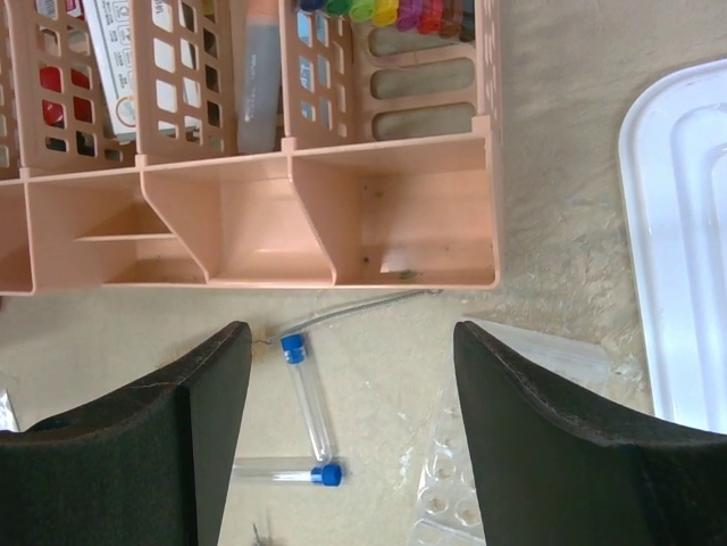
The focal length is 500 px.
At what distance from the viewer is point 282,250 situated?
28.4 cm

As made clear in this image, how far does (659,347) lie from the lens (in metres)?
0.236

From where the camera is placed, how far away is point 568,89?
9.95 inches

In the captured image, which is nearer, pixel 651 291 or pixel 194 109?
pixel 651 291

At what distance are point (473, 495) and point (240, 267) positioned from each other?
0.189 m

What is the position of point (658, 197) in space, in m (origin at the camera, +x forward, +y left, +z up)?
(0.231, -0.137, 0.035)

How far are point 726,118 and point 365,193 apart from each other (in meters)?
0.176

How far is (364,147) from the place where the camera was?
19.9 cm

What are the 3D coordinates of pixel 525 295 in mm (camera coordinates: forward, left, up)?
(267, -87, -12)

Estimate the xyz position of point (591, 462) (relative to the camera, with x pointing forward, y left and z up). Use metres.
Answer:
(0.063, -0.029, -0.024)

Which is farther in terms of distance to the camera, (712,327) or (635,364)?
(635,364)

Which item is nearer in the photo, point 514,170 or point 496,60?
point 496,60

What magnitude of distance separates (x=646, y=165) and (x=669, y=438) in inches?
8.04

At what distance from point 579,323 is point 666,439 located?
211 millimetres

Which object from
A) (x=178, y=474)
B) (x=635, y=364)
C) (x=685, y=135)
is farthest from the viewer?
(x=635, y=364)

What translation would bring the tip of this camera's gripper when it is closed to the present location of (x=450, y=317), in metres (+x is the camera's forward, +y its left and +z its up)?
(0.132, -0.053, -0.008)

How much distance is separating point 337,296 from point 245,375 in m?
0.161

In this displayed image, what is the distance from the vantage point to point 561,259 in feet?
0.852

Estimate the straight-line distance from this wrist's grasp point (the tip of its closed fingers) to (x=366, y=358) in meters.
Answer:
0.154

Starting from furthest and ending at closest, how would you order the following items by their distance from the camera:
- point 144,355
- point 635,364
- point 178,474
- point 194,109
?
point 144,355, point 194,109, point 635,364, point 178,474

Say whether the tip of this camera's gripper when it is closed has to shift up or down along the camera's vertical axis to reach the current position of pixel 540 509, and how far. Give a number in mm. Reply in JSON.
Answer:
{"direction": "down", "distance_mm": 21}

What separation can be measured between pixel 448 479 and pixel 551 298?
0.121m

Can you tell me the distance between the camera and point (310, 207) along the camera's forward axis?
22.7 cm

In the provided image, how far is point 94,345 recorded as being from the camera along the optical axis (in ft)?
1.215

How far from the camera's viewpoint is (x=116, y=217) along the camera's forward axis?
1.042ft

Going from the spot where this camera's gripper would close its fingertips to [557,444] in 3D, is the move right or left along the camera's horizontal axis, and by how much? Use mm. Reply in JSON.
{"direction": "right", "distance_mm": 33}

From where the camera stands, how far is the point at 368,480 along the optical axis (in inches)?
12.00
